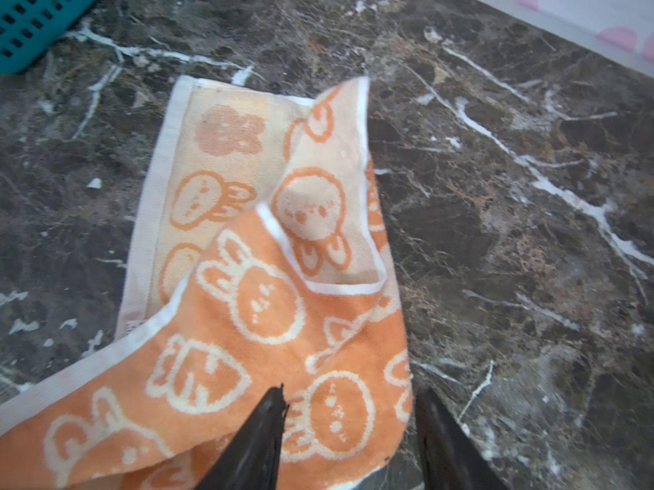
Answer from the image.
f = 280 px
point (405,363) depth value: 18 cm
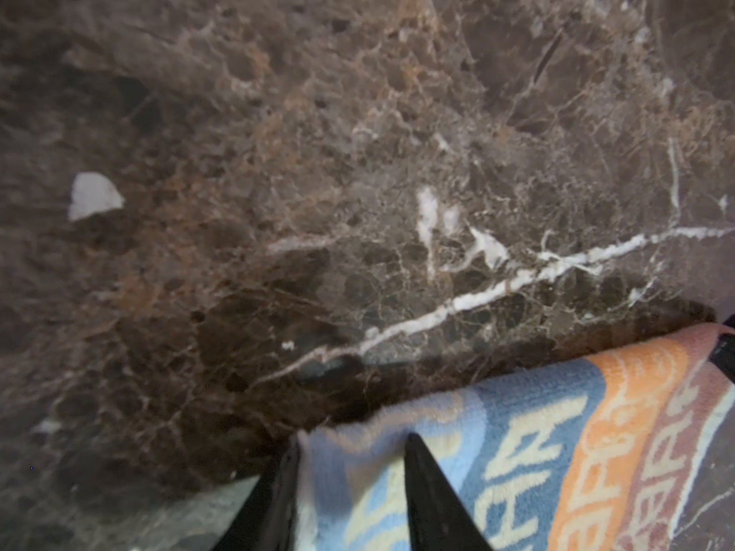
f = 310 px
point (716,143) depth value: 15 cm
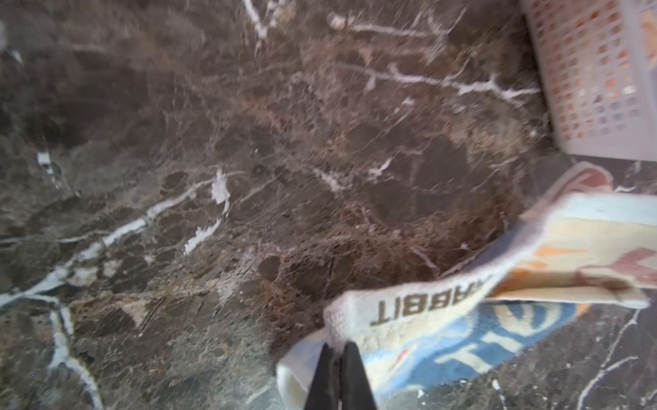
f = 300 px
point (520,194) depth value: 33 cm
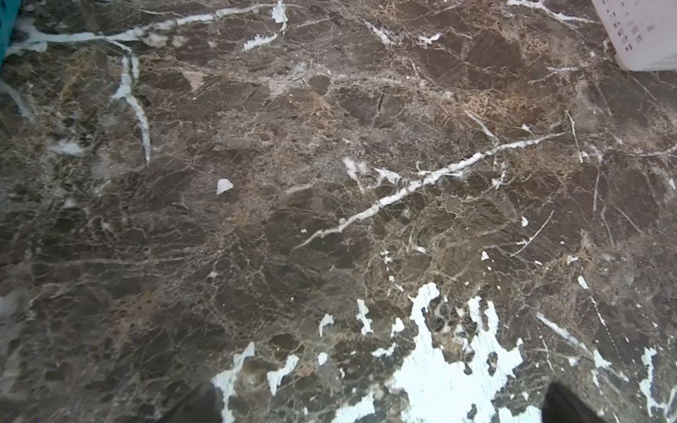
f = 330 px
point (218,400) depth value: 18 cm
